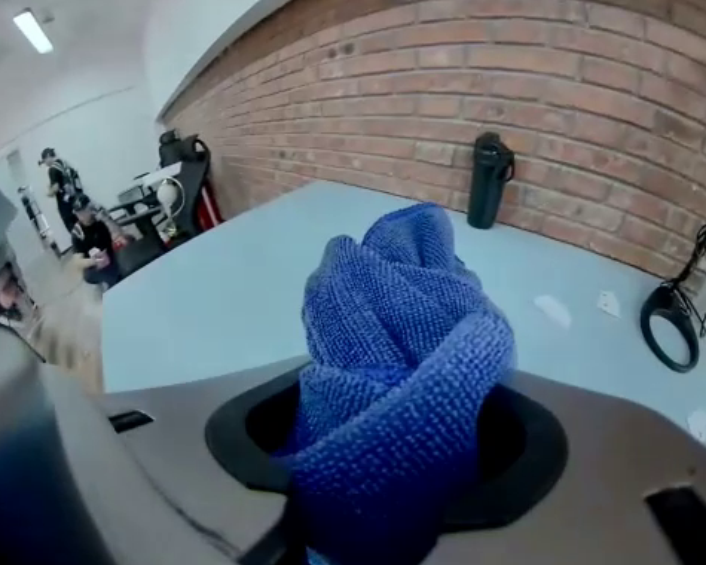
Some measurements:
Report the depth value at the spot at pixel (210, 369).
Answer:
Depth: 29.9cm.
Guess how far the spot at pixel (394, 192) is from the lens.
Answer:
Maybe 64.3cm.
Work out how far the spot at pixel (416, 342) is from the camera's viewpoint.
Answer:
Roughly 6.9cm from the viewpoint.
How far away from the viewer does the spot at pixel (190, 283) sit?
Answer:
44.6cm, roughly.
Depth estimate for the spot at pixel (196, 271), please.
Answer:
That's 47.6cm.
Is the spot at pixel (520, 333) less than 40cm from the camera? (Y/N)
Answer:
Y
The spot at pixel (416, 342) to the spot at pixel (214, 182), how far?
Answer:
Looks like 248.7cm.
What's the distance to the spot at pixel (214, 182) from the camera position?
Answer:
I'd say 190.7cm.
